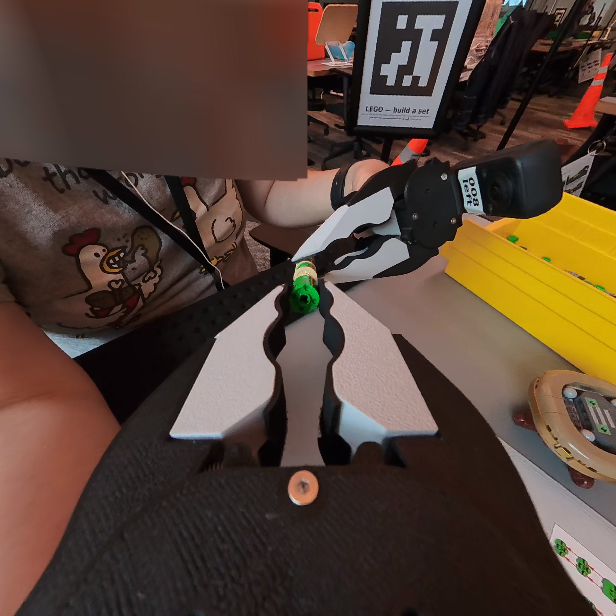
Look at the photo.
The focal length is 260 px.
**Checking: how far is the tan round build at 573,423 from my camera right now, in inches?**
9.3 in.

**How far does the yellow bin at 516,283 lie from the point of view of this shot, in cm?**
The camera is 34.1 cm from the yellow bin at 516,283.

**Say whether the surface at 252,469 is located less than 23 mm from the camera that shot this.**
no

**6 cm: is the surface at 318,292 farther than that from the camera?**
yes

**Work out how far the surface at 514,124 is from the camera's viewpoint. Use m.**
2.076 m, roughly.

